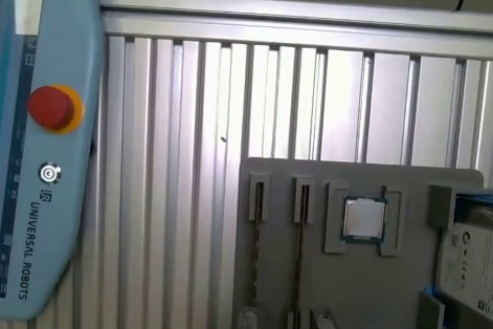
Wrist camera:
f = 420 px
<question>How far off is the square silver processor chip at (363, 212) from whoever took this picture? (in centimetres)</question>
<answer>Around 33.8 centimetres.</answer>
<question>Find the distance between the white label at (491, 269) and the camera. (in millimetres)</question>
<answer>Maybe 278 millimetres.</answer>
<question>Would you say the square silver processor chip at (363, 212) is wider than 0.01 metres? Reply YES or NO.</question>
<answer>YES</answer>
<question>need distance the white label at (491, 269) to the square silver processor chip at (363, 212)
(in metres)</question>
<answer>I get 0.101 metres.</answer>
